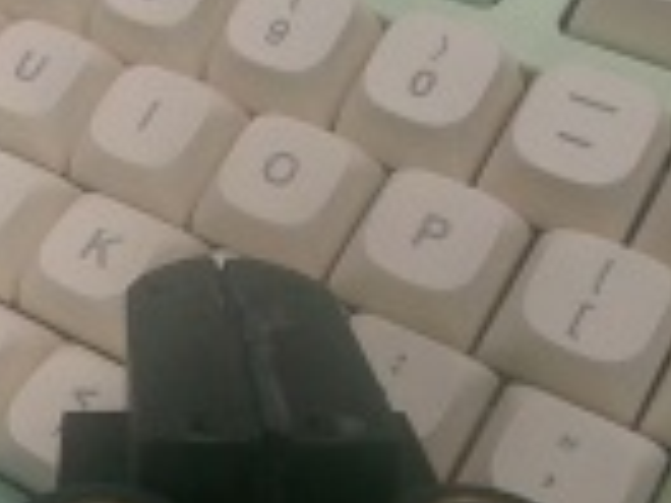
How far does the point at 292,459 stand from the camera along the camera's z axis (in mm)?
74

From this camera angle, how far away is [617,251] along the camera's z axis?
5.01 inches

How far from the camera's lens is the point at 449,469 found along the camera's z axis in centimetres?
11.5

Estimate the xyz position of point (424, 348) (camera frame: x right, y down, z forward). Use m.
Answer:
(0.009, 0.011, 0.123)

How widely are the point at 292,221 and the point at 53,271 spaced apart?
0.029m

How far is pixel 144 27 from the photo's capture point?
0.475 ft

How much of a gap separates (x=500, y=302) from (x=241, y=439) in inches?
2.35

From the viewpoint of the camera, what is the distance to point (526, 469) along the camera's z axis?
0.114 meters

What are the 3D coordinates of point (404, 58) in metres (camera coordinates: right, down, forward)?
(0.007, -0.023, 0.139)

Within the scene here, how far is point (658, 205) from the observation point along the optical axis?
13.1cm

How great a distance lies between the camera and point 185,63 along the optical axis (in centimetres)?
14.6

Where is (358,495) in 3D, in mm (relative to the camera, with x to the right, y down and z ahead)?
(1, 17, 76)

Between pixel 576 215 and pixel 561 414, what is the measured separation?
2.5 cm

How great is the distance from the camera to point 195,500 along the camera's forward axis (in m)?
0.076

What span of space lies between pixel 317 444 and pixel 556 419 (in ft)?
0.163

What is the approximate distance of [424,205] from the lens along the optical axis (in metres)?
0.131

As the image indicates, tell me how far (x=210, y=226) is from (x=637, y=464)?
54 mm
